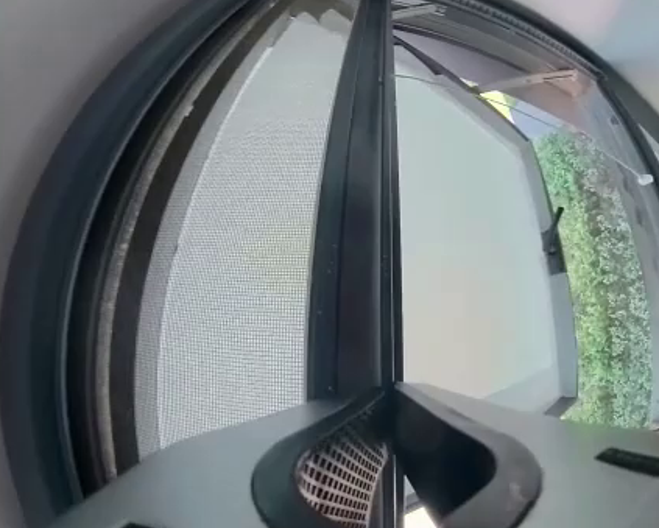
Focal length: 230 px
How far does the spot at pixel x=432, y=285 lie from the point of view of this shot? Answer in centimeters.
About 31.7cm.
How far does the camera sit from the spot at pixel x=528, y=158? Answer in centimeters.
About 53.5cm.
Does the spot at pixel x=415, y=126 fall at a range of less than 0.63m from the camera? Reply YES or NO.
YES.
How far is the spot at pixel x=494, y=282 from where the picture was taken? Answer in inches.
About 14.3in.
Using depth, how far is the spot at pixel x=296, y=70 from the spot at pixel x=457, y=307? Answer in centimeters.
About 46.6cm.
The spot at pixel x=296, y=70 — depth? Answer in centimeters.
About 33.5cm.
